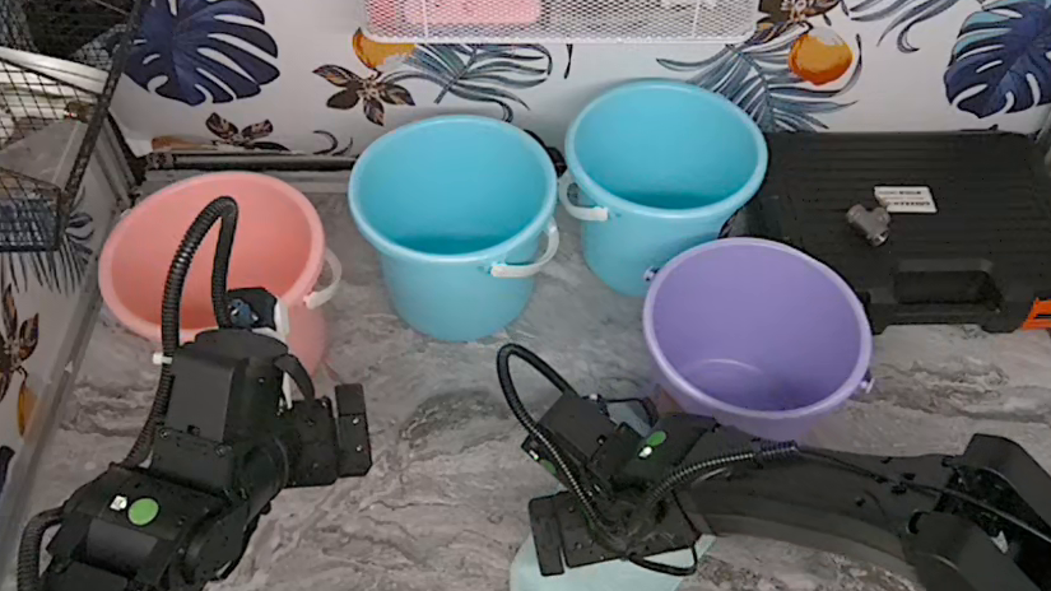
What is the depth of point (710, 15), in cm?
92.0
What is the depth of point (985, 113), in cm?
120.2
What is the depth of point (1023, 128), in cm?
120.5
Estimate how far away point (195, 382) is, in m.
0.56
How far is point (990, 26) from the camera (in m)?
1.07
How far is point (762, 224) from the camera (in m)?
1.13
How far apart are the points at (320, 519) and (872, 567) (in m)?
0.57
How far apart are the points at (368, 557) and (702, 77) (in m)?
0.67
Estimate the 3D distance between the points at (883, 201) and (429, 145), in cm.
53.3
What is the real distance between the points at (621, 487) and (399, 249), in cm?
37.6
